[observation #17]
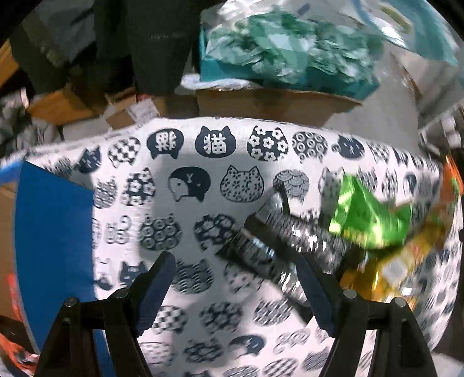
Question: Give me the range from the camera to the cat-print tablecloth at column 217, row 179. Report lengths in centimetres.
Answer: 18.5cm

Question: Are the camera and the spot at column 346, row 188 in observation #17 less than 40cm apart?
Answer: yes

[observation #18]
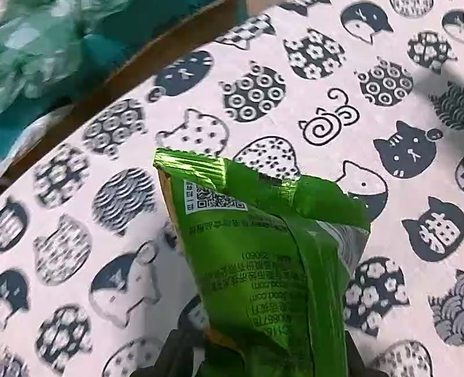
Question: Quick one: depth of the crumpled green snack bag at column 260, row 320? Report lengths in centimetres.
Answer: 8.0cm

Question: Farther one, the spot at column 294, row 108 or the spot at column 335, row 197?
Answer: the spot at column 294, row 108

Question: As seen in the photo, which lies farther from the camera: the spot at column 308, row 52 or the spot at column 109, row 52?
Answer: the spot at column 109, row 52

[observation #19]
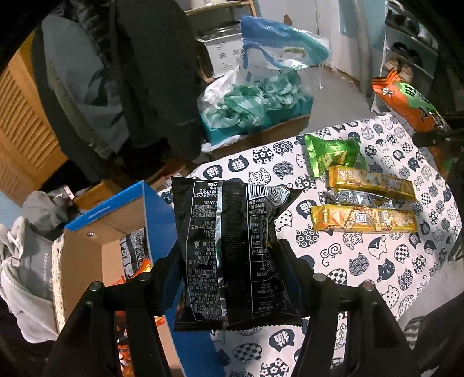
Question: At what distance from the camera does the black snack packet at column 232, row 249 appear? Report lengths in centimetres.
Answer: 9.4cm

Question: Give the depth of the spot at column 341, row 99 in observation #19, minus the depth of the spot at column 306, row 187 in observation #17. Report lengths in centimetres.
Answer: 79.7cm

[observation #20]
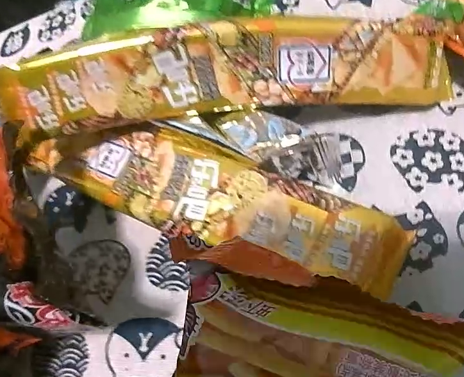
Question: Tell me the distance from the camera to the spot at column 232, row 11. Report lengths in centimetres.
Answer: 19.6cm

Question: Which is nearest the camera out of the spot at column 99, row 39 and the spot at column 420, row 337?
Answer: the spot at column 420, row 337

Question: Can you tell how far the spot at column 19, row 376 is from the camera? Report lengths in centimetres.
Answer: 17.6cm

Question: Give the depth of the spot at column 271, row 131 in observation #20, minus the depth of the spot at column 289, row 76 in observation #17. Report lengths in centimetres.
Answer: -3.3cm

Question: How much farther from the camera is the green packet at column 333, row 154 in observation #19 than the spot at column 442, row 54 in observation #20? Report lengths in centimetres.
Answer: 10.0cm

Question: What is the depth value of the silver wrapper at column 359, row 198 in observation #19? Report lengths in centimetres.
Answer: 24.7cm

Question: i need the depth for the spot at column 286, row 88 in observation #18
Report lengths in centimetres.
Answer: 21.5cm

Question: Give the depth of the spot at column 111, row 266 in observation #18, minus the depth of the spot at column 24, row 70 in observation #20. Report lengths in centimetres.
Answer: 3.0cm

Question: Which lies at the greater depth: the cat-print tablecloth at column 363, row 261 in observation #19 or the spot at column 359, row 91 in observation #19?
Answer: the spot at column 359, row 91 in observation #19

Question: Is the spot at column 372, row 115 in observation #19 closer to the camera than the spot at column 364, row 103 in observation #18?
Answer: no

